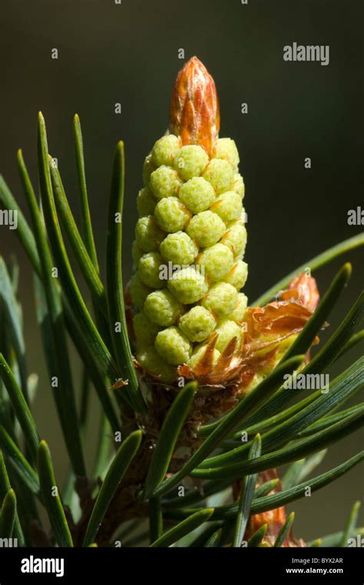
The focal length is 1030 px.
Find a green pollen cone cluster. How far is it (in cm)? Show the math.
Location: (186, 254)
Opposite edges: (173, 380), (198, 146)
Span in the image = sqrt((198 - 173)^2 + (380 - 146)^2) = 235 px
Real span ≈ 3.0 cm
Depth = focal length * real span / span in the image = 1030 * 3.0 / 235 = 13.1 cm
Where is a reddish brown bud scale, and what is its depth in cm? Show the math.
Location: (195, 106)
Opposite edges: (191, 58), (210, 156)
Span in the image = sqrt((210 - 191)^2 + (156 - 58)^2) = 100 px
Real span ≈ 1.3 cm
Depth = focal length * real span / span in the image = 1030 * 1.3 / 100 = 13.4 cm
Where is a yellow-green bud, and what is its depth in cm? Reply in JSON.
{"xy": [150, 270], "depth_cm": 12.8}
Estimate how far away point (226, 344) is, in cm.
13.0
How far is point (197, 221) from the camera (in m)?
0.126
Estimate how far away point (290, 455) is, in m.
0.121
